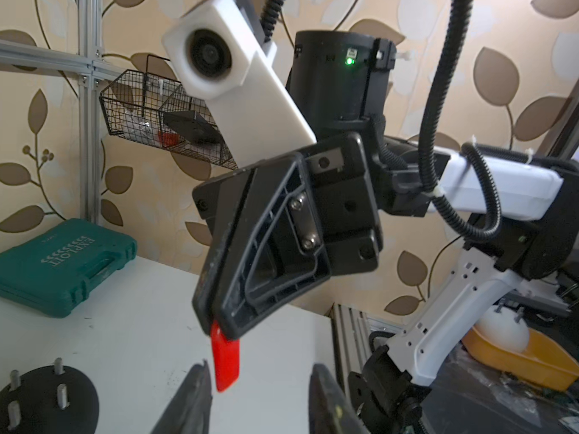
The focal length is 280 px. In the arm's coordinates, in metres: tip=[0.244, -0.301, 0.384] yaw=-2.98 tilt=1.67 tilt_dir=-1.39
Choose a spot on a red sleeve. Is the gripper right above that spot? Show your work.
Red sleeve: at (225, 363)
Where the gripper would land: below the picture
Gap right in the picture ≈ -0.012 m
Gap up in the picture ≈ 0.011 m
Picture right, in the arm's axes = (cos(yaw), sin(yaw)) = (cos(-2.98), sin(-2.98)) = (-0.987, -0.161)
Picture up, in the arm's axes = (-sin(yaw), cos(yaw)) = (0.161, -0.987)
Move = gap right · picture right + gap up · picture up = -0.012 · (-0.987, -0.161) + 0.011 · (0.161, -0.987) = (0.014, -0.009) m
Goal = tip + move = (0.244, -0.301) + (0.014, -0.009) = (0.258, -0.310) m
Length of the move = √(0.014² + (-0.009)²) = 0.017 m
Lined up (within 0.02 m)? 0.017 < 0.02, so yes
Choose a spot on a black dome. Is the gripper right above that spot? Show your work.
Black dome: at (38, 431)
Where the gripper would land: below the picture
Gap right in the picture ≈ -0.186 m
Gap up in the picture ≈ 0.131 m
Picture right, in the arm's axes = (cos(yaw), sin(yaw)) = (cos(-2.98), sin(-2.98)) = (-0.987, -0.161)
Picture up, in the arm's axes = (-sin(yaw), cos(yaw)) = (0.161, -0.987)
Move = gap right · picture right + gap up · picture up = -0.186 · (-0.987, -0.161) + 0.131 · (0.161, -0.987) = (0.205, -0.099) m
Goal = tip + move = (0.244, -0.301) + (0.205, -0.099) = (0.449, -0.400) m
Length of the move = √(0.205² + (-0.099)²) = 0.228 m
Lined up (within 0.02 m)? 0.228 ≥ 0.02, so no
